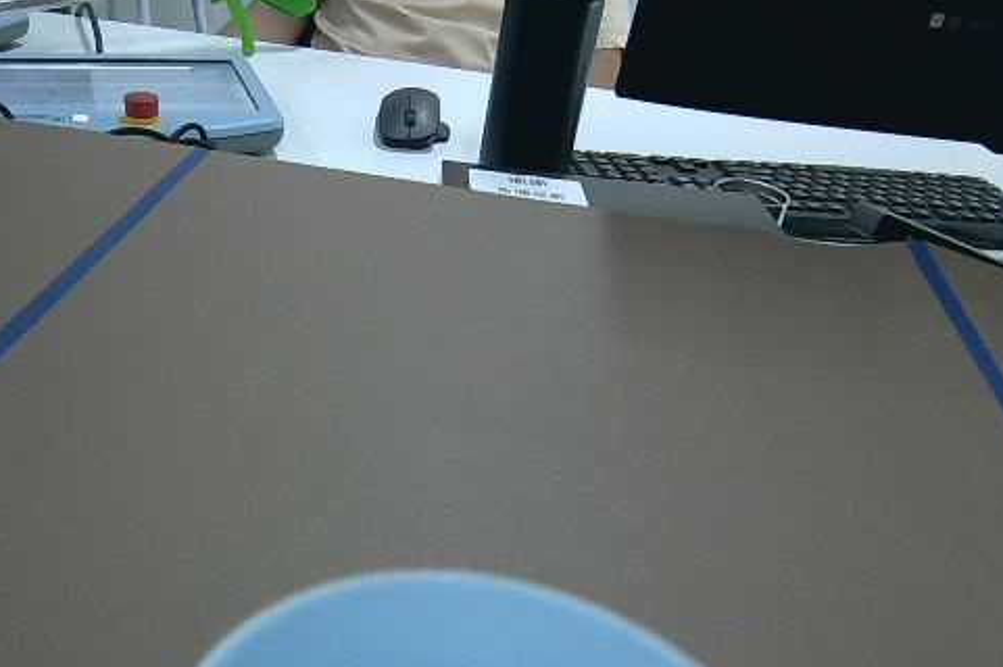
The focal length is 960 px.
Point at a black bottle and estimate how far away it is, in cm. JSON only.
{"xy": [553, 1], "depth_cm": 66.8}
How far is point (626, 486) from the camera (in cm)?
33.1
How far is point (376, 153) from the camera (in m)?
0.89
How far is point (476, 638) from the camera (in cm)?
16.4
